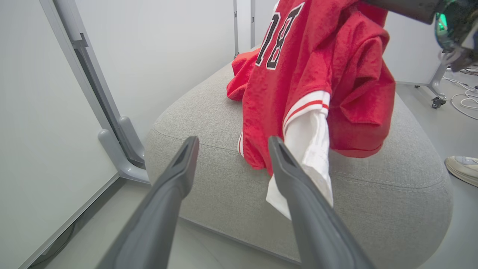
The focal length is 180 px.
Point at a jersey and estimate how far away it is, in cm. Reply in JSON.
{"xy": [299, 74], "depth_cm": 17.8}
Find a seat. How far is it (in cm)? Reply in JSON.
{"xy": [209, 123], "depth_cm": 34.3}
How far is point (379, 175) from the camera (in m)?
0.239
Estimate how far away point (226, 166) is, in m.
0.301
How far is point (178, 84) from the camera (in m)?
0.848
